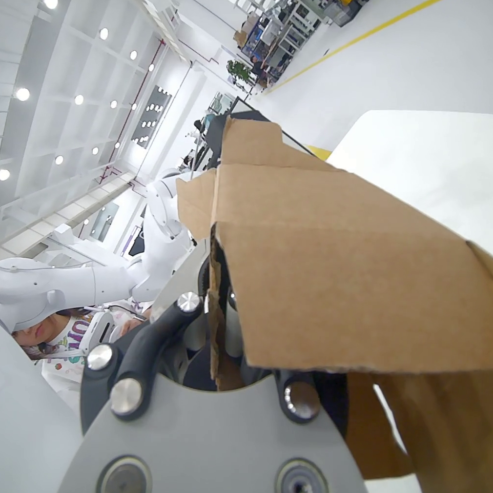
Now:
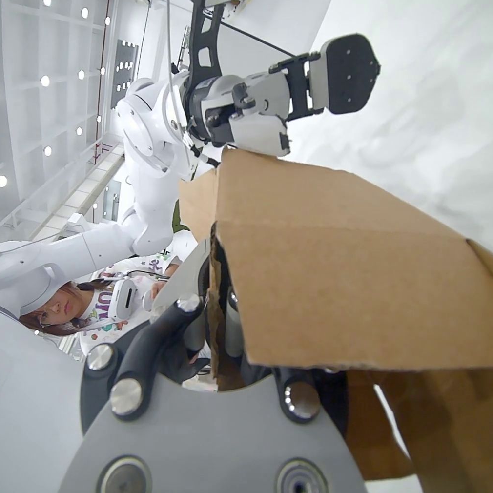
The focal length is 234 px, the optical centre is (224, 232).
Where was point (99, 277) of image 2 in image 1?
[82, 305]
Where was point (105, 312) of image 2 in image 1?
[77, 342]
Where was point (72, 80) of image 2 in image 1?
[104, 106]
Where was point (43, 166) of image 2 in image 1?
[49, 172]
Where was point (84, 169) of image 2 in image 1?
[87, 185]
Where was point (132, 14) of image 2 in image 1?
[173, 69]
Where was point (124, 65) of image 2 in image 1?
[154, 107]
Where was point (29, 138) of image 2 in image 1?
[45, 144]
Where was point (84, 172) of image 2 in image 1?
[87, 188]
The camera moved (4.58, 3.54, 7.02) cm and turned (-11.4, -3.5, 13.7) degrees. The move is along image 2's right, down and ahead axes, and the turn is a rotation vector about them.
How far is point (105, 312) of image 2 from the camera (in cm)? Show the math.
Same point in image 1: (77, 342)
Lens distortion: too large to triangulate
Depth by eye ≈ 80.2 cm
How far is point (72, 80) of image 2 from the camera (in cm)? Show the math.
Same point in image 1: (104, 106)
Lens distortion: too large to triangulate
Depth by eye ≈ 489.3 cm
